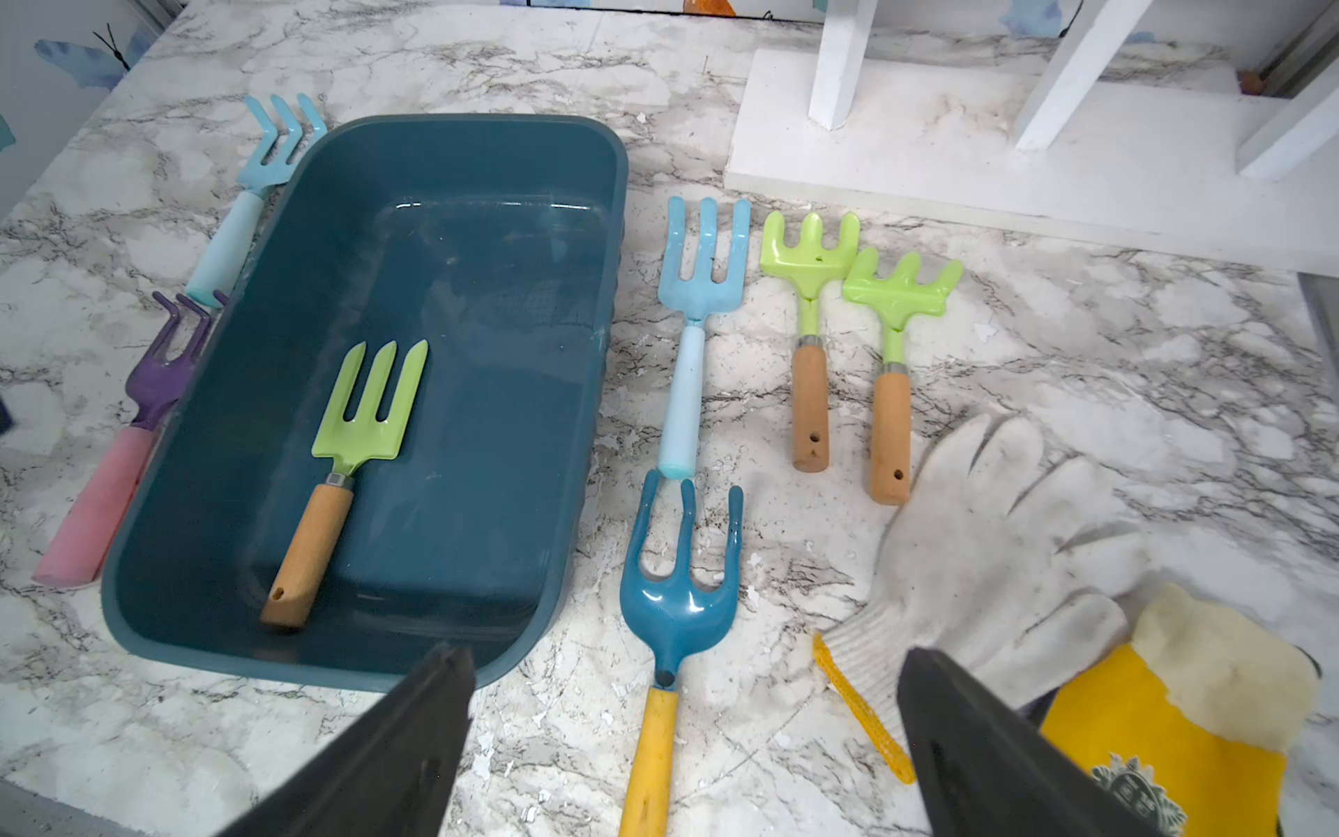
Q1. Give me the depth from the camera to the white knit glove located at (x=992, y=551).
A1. About 27.6 cm.

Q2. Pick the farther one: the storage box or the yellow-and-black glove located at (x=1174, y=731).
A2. The storage box.

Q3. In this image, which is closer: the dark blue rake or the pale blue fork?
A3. The dark blue rake.

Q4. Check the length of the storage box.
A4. About 35.4 cm.

